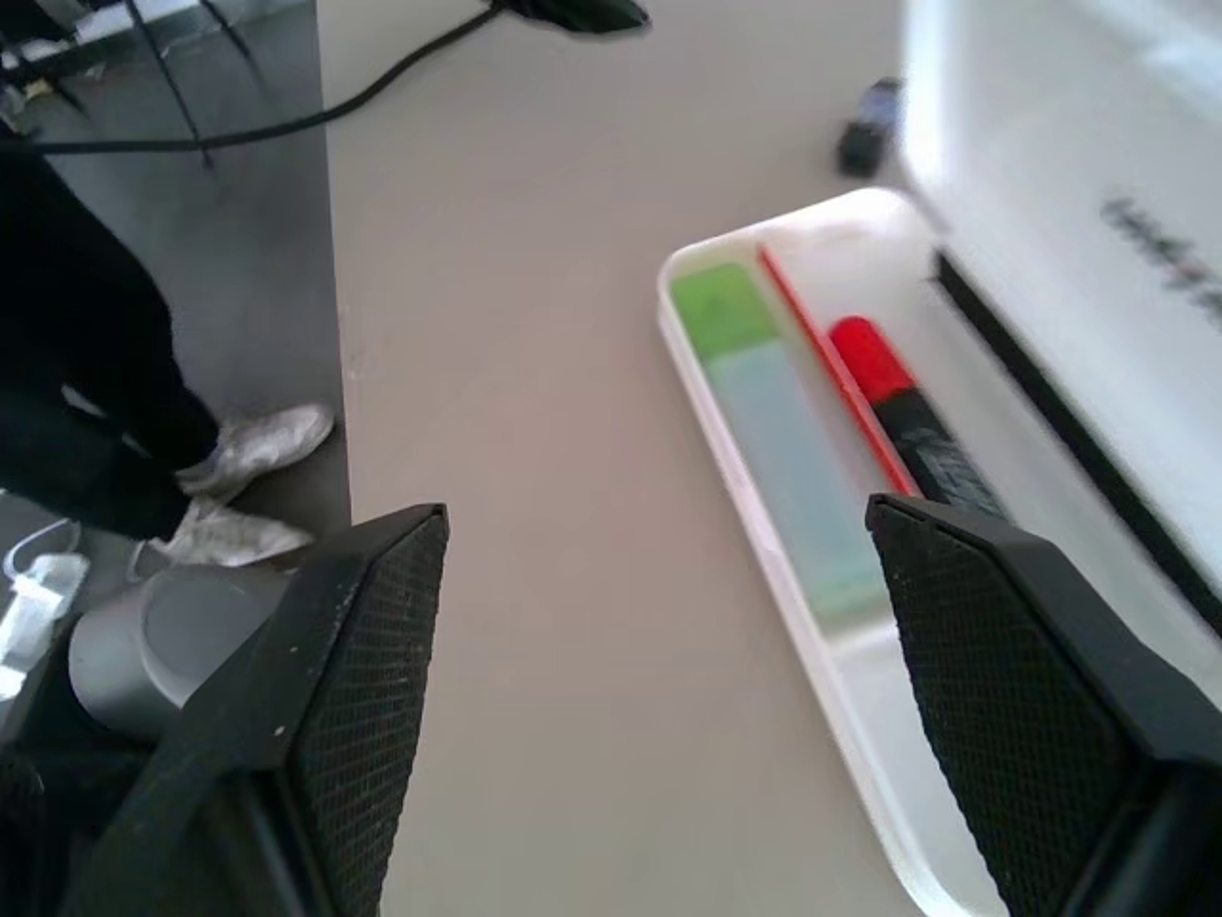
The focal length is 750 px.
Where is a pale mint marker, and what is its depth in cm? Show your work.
Pixel: (808, 491)
Endpoints: (743, 454), (818, 420)
Size in the image = sqrt((818 - 743)**2 + (454 - 420)**2) = 82 px
Physical size ~ 2.3 cm
Distance from the camera = focal length * physical size / size in the image = 750 * 2.3 / 82 = 21.0 cm
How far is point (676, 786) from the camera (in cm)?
18.2
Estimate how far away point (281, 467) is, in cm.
103.9
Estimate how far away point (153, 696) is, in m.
0.340
